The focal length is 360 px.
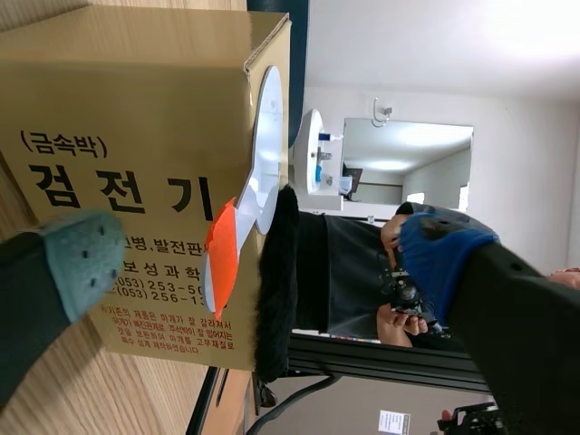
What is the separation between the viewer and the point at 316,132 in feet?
7.839

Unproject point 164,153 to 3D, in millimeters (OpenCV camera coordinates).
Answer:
(-46, -22, 125)

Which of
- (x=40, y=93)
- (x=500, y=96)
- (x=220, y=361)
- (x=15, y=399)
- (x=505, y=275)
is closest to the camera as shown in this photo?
(x=505, y=275)

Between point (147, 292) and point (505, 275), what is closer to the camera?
point (505, 275)

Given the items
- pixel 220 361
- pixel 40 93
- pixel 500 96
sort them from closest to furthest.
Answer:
pixel 40 93 < pixel 220 361 < pixel 500 96

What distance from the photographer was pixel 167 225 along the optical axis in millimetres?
146

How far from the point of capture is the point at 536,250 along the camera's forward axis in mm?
2391

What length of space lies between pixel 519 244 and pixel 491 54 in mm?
1265

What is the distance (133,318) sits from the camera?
192 mm

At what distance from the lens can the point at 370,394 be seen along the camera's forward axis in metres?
2.354

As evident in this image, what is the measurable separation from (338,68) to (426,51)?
570mm

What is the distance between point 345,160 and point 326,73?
94.3cm

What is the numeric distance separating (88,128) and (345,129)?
272.4 cm

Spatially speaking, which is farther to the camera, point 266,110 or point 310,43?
point 310,43

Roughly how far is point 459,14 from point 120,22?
6.343 feet

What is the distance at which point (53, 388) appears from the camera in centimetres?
18.1

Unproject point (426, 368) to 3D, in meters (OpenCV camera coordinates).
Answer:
(0.298, 0.348, 0.800)

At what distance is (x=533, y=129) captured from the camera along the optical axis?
2.423m

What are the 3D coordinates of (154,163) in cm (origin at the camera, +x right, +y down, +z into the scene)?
(-5.1, -1.9, 12.8)

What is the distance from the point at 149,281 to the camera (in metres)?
0.170

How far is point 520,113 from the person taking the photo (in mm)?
2438

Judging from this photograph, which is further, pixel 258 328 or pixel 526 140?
pixel 526 140

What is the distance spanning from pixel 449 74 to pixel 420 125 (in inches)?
15.44
